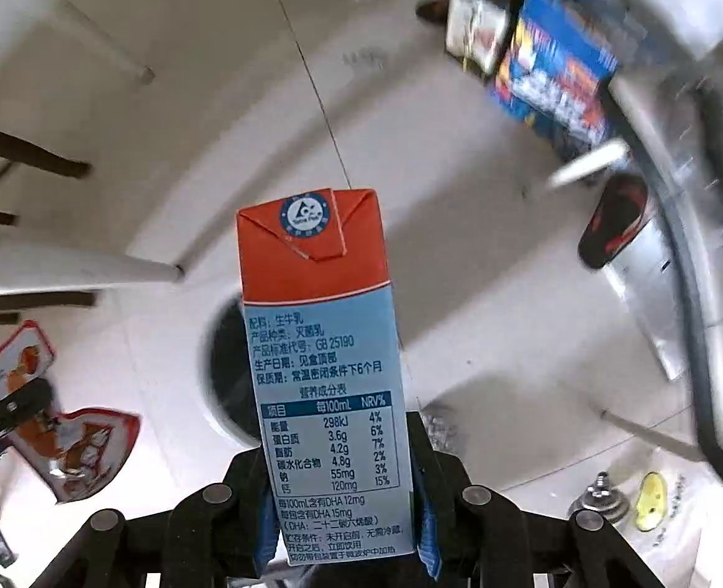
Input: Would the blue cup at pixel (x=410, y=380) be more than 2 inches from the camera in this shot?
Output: Can't see any blue cup.
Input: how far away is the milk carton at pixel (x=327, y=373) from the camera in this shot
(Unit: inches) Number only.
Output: 3.4
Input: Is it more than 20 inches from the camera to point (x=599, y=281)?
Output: Yes.
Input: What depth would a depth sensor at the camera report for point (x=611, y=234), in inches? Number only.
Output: 25.0
